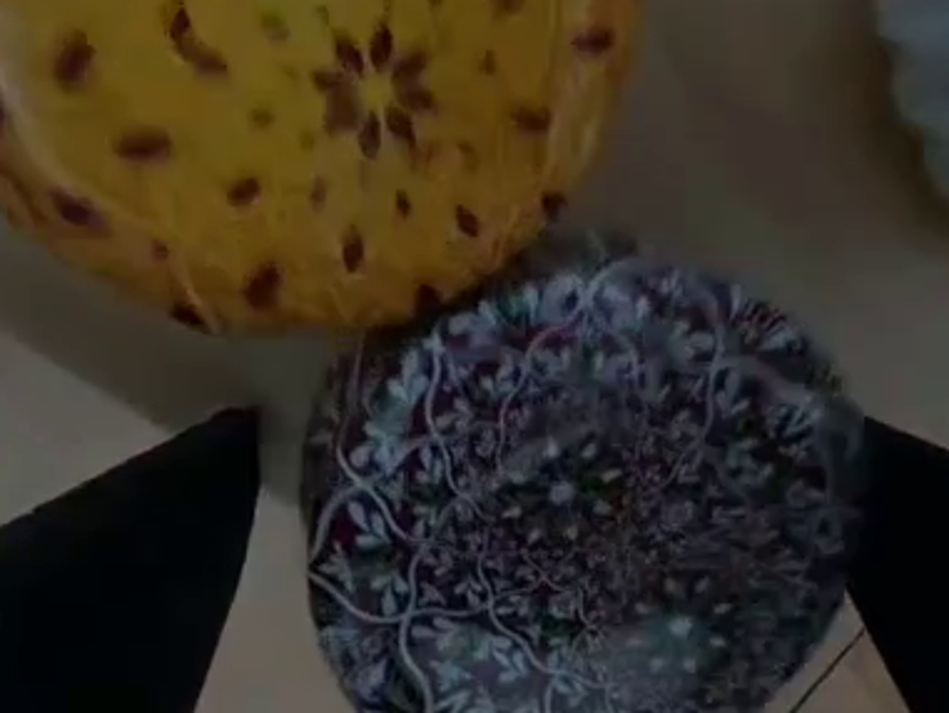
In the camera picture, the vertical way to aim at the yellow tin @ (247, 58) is up.
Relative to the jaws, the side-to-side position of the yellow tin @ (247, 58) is 0.03 m left.
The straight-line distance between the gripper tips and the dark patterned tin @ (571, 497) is 0.03 m.
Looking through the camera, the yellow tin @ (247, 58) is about 0.06 m away.
